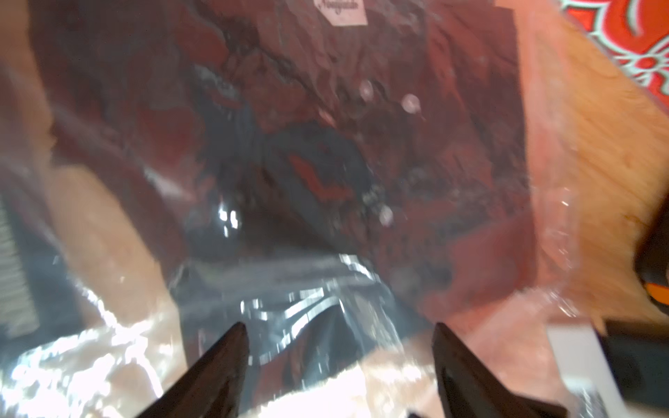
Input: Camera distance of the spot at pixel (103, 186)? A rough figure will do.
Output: 0.14 meters from the camera.
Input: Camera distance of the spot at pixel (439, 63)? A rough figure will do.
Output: 0.20 meters from the camera.
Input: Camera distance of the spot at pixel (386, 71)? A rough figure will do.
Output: 0.18 meters from the camera.
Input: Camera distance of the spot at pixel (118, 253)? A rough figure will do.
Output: 0.14 meters from the camera.
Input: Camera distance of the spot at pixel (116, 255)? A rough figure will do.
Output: 0.14 meters from the camera.
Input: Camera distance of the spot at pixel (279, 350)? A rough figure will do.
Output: 0.17 meters from the camera.
